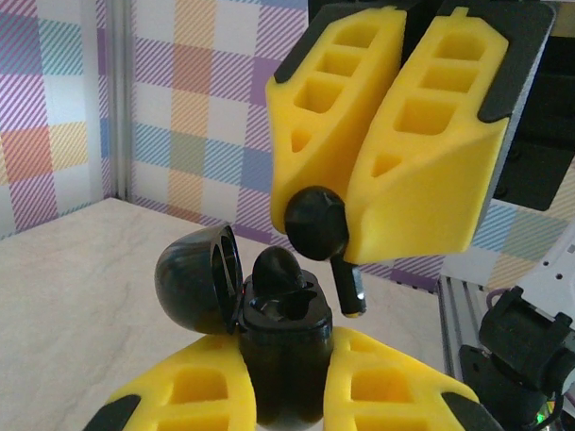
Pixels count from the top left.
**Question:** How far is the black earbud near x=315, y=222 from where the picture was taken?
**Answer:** Depth: 7cm.

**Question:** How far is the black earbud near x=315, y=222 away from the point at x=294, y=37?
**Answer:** It comes to 68cm.

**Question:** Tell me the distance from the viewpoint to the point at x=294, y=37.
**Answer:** About 67cm.

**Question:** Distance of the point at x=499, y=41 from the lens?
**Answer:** It's about 8cm away.

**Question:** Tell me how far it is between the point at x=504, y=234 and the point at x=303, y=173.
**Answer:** They're about 71cm apart.

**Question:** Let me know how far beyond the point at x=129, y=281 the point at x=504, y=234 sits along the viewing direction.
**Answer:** It's 11cm farther away.

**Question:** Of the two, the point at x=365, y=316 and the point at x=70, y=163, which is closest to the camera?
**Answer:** It's the point at x=365, y=316.

